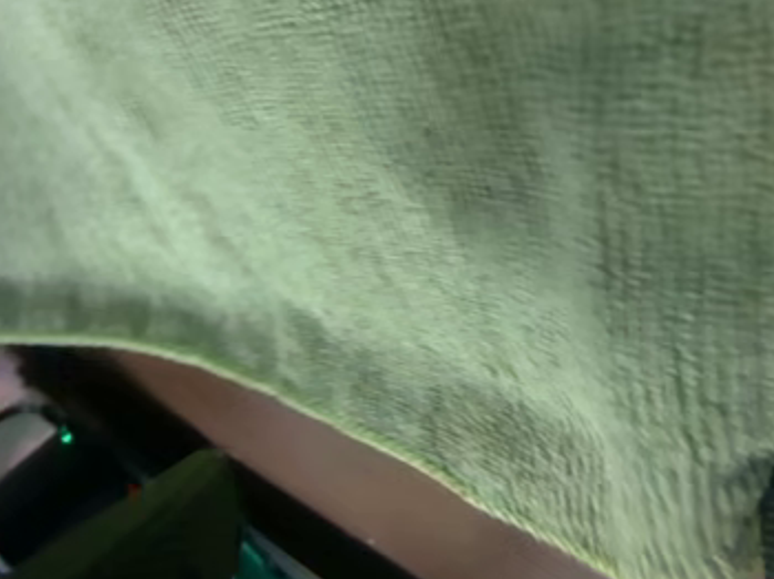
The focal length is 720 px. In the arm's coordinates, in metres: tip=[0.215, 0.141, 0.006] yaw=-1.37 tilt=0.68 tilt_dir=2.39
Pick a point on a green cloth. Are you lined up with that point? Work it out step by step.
Green cloth: pixel (370, 124)
Spot straight below the gripper: (552, 416)
Gap right in the picture ≈ -0.030 m
Gap up in the picture ≈ 0.038 m
Picture right, in the arm's axes = (cos(yaw), sin(yaw)) = (cos(-1.37), sin(-1.37)) = (0.199, -0.980)
Picture up, in the arm's axes = (-sin(yaw), cos(yaw)) = (0.980, 0.199)
Move = gap right × picture right + gap up × picture up = -0.030 × (0.199, -0.980) + 0.038 × (0.980, 0.199) = (0.031, 0.037) m
New position = tip + move = (0.215, 0.141) + (0.031, 0.037) = (0.246, 0.178) m
Length of the move = √(0.031² + 0.037²) = 0.048 m
Lined up (within 0.02 m)? 0.048 ≥ 0.02, so no
